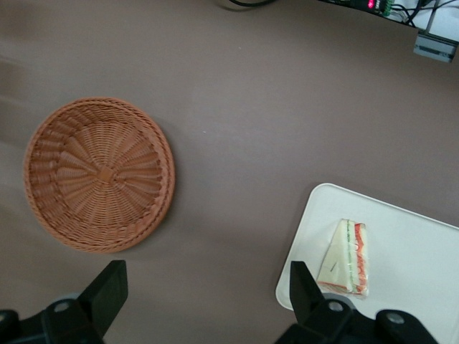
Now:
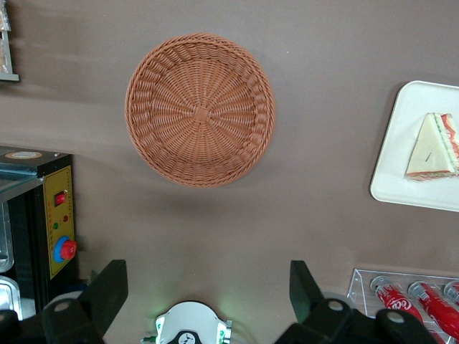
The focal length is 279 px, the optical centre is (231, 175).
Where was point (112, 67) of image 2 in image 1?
[34, 113]
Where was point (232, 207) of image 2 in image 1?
hidden
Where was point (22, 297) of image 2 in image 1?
out of view
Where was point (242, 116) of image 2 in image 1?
[147, 185]
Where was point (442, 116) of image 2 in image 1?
[355, 225]
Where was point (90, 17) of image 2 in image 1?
[27, 67]
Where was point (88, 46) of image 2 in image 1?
[17, 91]
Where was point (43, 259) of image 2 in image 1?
out of view
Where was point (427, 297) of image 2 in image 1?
out of view
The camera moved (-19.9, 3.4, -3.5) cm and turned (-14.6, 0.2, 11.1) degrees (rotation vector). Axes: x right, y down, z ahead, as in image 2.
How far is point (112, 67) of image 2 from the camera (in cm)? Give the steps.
In image 1: (34, 113)
Lens distortion: small
Corrected for the turn = (34, 113) rotated by (14.6, -0.2, -11.1) degrees = (1, 77)
Shift in x = 1 - 112 = -111 px
Pixels from centre = 1 - 231 = -230 px
Depth = (focal length * move right - pixels from centre * move ahead) / shift = (279 * (-19.9) - (-230) * (-3.5)) / (-111) = (-5552.1 - 805) / (-111) = -6357.1 / (-111) = 57.3 cm
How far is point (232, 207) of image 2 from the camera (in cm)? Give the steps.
In image 1: hidden, so can't triangulate
Estimated depth ≈ 65.3 cm
